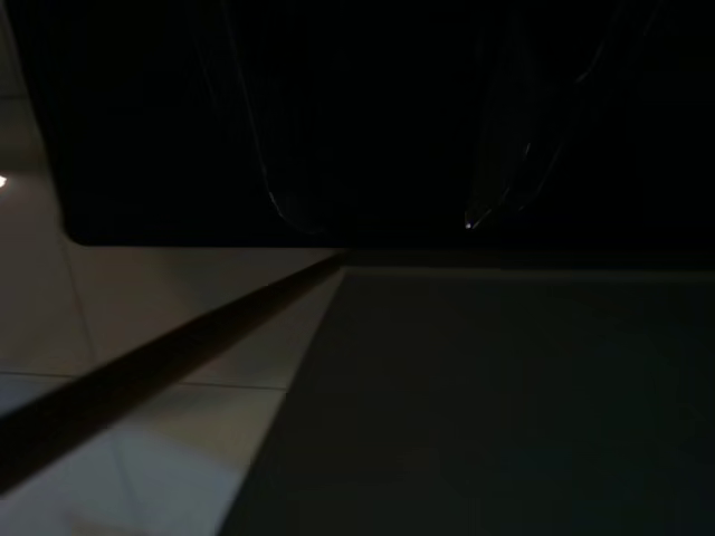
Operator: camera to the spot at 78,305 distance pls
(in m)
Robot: About 0.883 m
